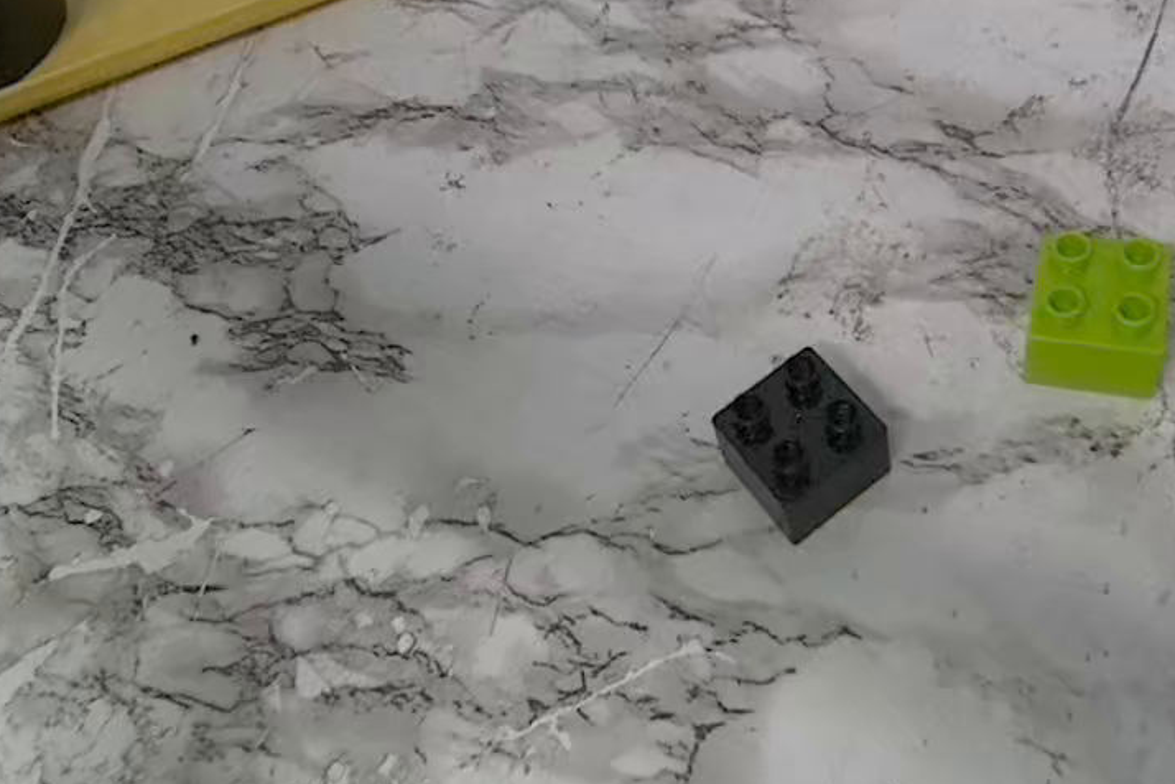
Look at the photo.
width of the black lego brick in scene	0.034 m.
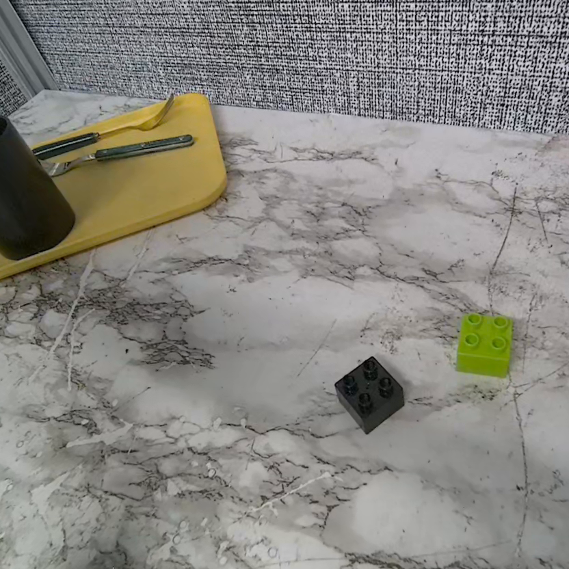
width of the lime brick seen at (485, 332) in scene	0.032 m.
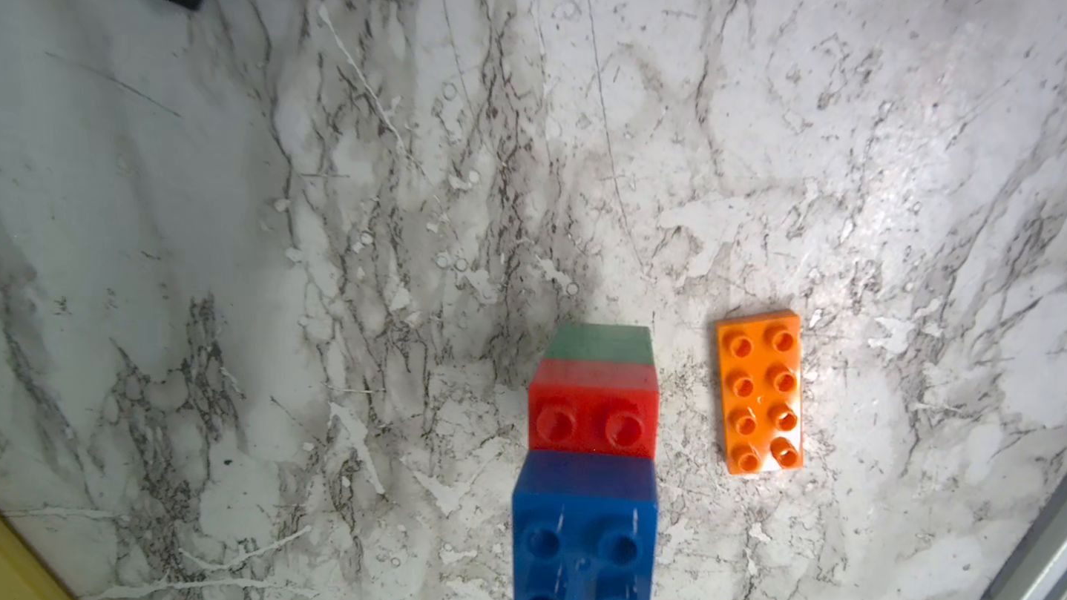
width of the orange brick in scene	0.031 m.
